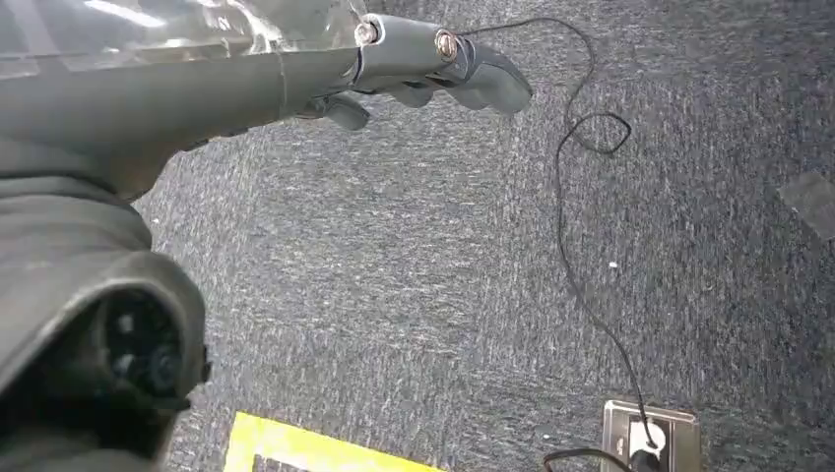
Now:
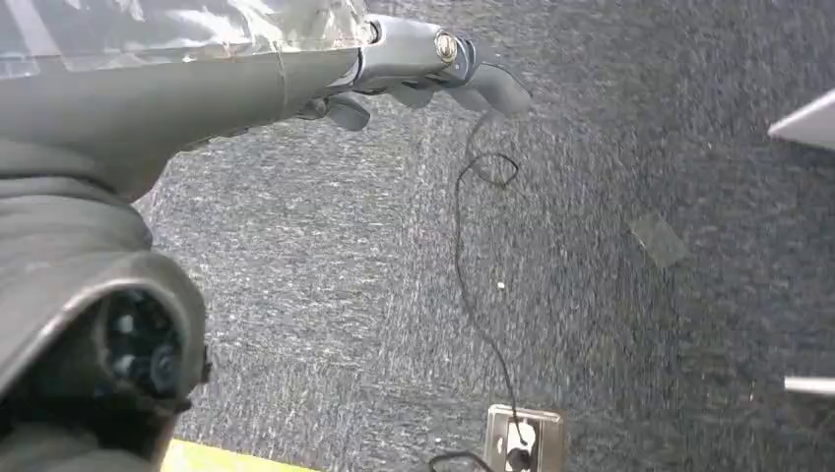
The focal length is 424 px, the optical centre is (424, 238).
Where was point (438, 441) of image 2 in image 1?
[547, 437]
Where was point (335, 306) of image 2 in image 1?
[428, 291]
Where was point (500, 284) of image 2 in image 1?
[612, 264]
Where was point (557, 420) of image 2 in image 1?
[692, 421]
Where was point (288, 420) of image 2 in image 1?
[383, 408]
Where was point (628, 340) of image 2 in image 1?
[783, 328]
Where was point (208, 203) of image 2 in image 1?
[299, 191]
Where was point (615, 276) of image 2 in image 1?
[760, 251]
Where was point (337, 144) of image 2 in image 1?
[423, 123]
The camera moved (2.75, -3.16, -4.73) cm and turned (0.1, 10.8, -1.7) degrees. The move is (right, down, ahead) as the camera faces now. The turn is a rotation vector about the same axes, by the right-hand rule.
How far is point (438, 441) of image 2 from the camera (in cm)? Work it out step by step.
Match in image 1: (547, 437)
Lens distortion: small
Corrected for the turn = (547, 437) rotated by (-0.1, -10.8, 1.7) degrees = (458, 433)
Disparity in x = 458 - 438 = 20 px
Pixels from centre = 458 - 424 = 34 px
Depth = (focal length · move right - pixels from centre · move ahead) / disparity = (424 · 2.75 - 34 · (-4.73)) / 20 = (1166 - (-160.82)) / 20 = 1326.82 / 20 = 66.3 cm
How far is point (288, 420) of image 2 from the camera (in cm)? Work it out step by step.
Match in image 1: (383, 408)
Lens distortion: small
Corrected for the turn = (383, 408) rotated by (-0.1, -10.8, 1.7) degrees = (294, 413)
Disparity in y = 413 - 420 = -7 px, too small to triangulate
Depth ≈ 69.0 cm
